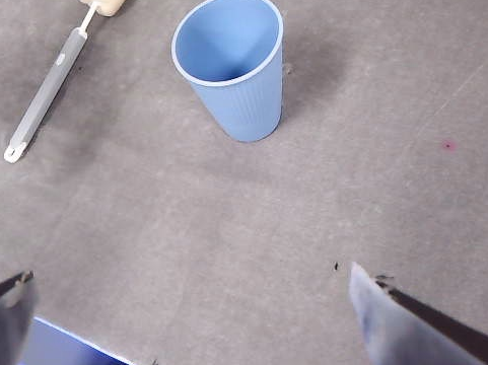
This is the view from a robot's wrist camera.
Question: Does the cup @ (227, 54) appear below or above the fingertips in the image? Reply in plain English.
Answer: The cup @ (227, 54) appears above the fingertips in the image.

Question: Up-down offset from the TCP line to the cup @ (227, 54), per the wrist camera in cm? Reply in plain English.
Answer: According to the wrist camera, the cup @ (227, 54) sits relative to the claw's center line at 4.4cm up.

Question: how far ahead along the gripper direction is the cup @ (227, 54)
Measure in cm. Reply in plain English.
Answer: The axial distance from the jaws to the cup @ (227, 54) is 29.2cm.

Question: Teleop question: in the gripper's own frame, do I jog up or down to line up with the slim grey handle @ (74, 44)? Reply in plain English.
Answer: To aim directly at the slim grey handle @ (74, 44), the end effector must shift, in its own frame, up.

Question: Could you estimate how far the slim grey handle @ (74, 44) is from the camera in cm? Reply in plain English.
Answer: The depth of the slim grey handle @ (74, 44) is 49.8cm.

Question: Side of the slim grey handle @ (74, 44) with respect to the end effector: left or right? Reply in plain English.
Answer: To reach the slim grey handle @ (74, 44), the hand has to go left.

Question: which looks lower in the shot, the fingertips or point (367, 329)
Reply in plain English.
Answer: In the shot, point (367, 329) appears lower than the fingertips.

